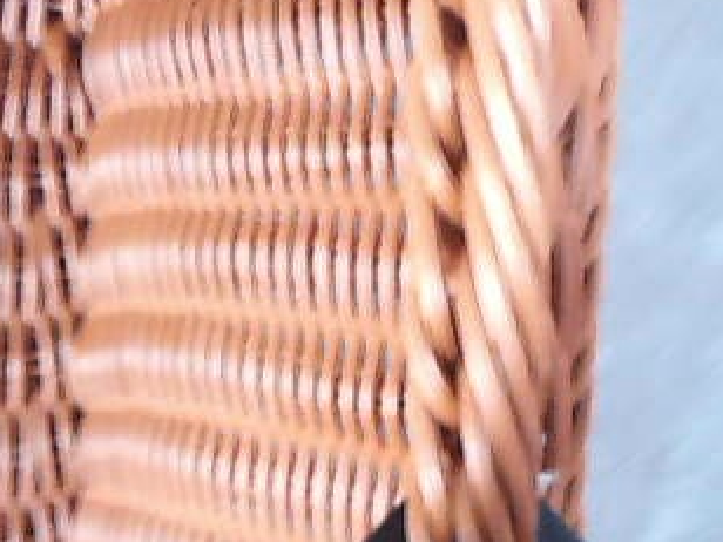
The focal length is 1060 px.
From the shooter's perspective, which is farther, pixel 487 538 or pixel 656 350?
pixel 656 350

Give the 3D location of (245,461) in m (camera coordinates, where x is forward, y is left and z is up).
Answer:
(0.225, 0.024, -0.040)

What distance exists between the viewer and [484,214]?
11.0 cm

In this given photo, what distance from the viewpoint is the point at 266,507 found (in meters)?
0.22

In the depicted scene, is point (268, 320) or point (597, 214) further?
point (268, 320)

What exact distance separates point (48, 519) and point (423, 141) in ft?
0.62

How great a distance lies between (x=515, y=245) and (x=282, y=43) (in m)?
0.13

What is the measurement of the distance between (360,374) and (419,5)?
10.0cm

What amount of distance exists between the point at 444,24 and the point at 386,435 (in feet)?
0.33

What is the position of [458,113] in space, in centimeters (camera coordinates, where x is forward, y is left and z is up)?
(11.4, -1.0, 1.7)

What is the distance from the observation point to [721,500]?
0.987 ft

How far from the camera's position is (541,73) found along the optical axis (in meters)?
0.11

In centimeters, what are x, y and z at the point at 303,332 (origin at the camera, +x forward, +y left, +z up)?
(21.6, 1.2, -1.2)

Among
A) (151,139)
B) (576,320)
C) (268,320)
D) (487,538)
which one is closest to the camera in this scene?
(487,538)

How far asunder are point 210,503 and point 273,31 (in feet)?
0.33

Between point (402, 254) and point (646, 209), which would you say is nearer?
point (402, 254)

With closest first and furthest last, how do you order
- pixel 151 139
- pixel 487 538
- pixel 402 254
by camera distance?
pixel 487 538, pixel 402 254, pixel 151 139

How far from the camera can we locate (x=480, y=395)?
0.357 ft

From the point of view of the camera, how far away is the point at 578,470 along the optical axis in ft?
0.51

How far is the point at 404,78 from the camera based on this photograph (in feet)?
0.67

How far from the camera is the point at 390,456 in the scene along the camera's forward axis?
0.646ft

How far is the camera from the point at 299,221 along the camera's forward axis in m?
0.22
